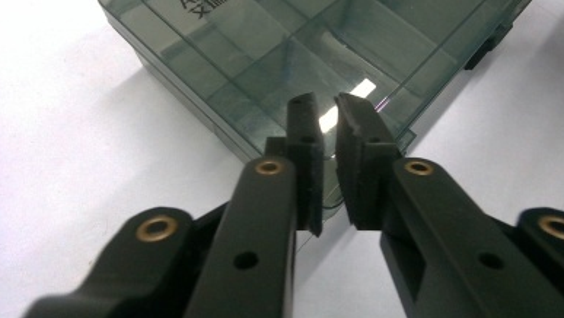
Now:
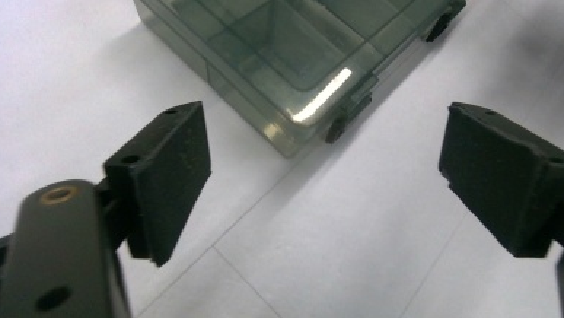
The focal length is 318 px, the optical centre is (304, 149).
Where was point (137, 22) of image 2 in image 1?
[139, 67]
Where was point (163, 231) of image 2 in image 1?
on the gripper
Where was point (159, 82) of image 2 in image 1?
[162, 136]
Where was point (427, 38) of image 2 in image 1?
[467, 65]
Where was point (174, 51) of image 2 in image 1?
[178, 99]
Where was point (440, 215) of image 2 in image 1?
hidden
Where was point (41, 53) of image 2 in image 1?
[37, 109]
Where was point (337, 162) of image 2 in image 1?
hidden
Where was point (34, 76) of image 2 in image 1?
[28, 137]
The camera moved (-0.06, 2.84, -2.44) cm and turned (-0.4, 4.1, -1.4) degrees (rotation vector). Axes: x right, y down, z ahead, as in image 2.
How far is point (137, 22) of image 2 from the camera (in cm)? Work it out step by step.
Same point in image 1: (139, 67)
Lens distortion: small
With the camera's turn undone = (139, 67) rotated by (0.4, -4.1, 1.4) degrees = (111, 57)
Parallax in y = 57 - 22 = 35 px
Pixels from centre = 57 - 149 = -92 px
Depth = (focal length · move down - pixels from centre · move ahead) / parallax = (318 · 2.84 - (-92) · (-2.44)) / 35 = (903.12 - 224.48) / 35 = 678.64 / 35 = 19.4 cm
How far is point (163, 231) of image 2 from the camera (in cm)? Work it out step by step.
Same point in image 1: it moves with the camera, so can't triangulate
Depth by eye ≈ 7.6 cm
